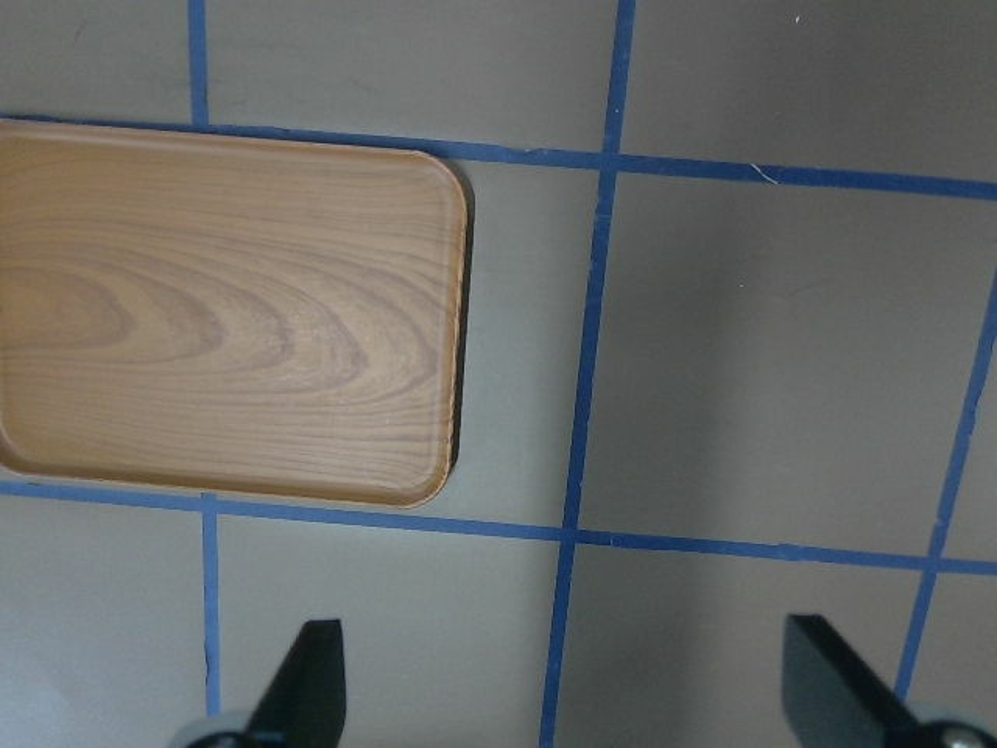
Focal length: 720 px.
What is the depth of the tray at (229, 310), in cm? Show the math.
Real size ≈ 22.7 cm
Opposite edges: (212, 489), (238, 138)
Size in the image = √((238 - 212)² + (489 - 138)²) = 352 px
Depth = focal length · real size / size in the image = 720 · 22.7 / 352 = 46.4 cm
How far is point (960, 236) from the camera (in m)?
0.430
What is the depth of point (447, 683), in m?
0.516
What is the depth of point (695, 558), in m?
0.486
